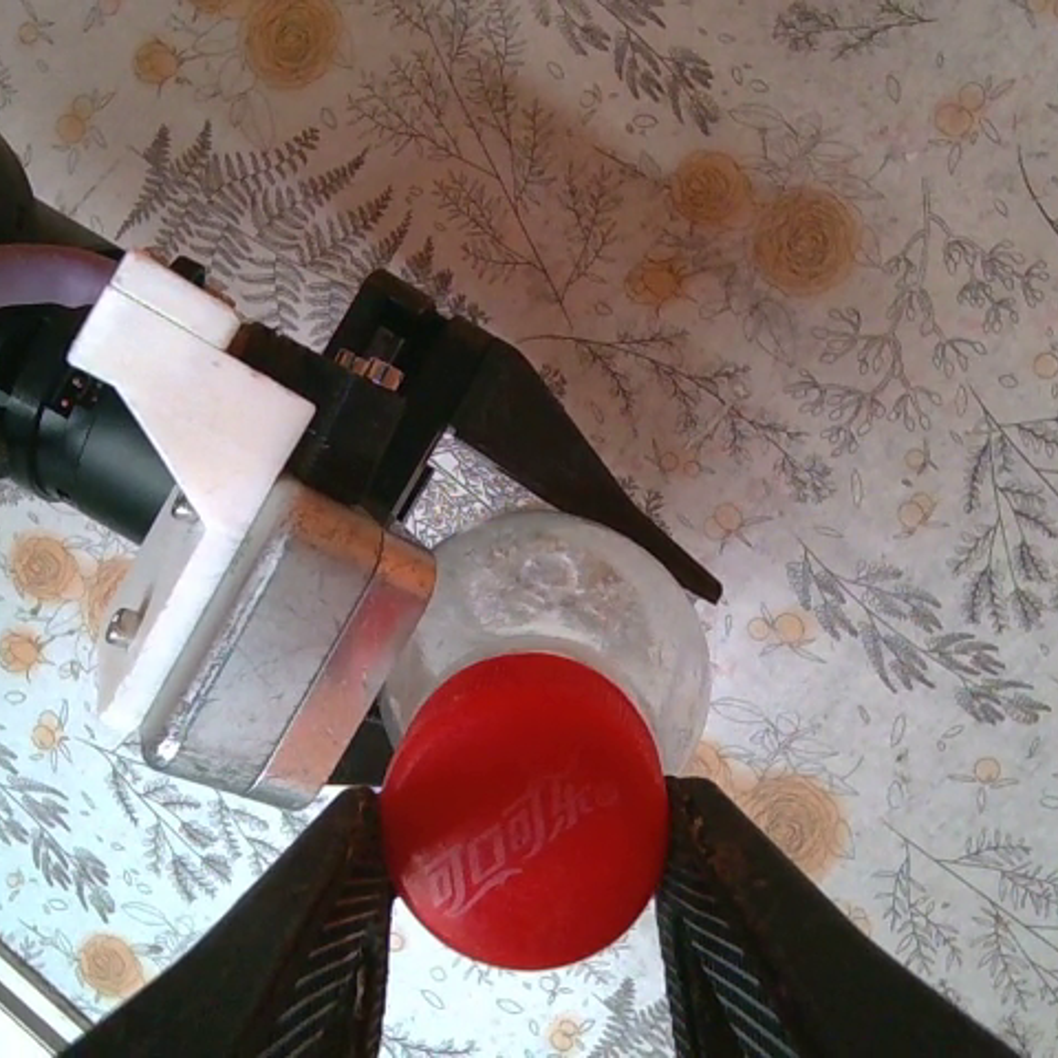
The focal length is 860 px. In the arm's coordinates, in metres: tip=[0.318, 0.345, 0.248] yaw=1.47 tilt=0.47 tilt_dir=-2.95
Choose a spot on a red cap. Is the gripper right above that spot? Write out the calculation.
Red cap: pixel (523, 810)
Going straight down, the gripper lands at: (526, 824)
Offset right in the image ~ 0.001 m
Offset up in the image ~ 0.003 m
Image right, in the arm's axes = (cos(yaw), sin(yaw)) = (cos(1.47), sin(1.47)) = (0.101, 0.995)
Image up, in the arm's axes = (-sin(yaw), cos(yaw)) = (-0.995, 0.101)
Move = offset right * image right + offset up * image up = 0.001 * (0.101, 0.995) + 0.003 * (-0.995, 0.101) = (-0.003, 0.001) m
New position = tip + move = (0.318, 0.345) + (-0.003, 0.001) = (0.315, 0.346) m
Distance to move = sqrt((-0.003)**2 + 0.001**2) = 0.003 m
Lined up (within 0.02 m)? 0.003 < 0.02, so yes
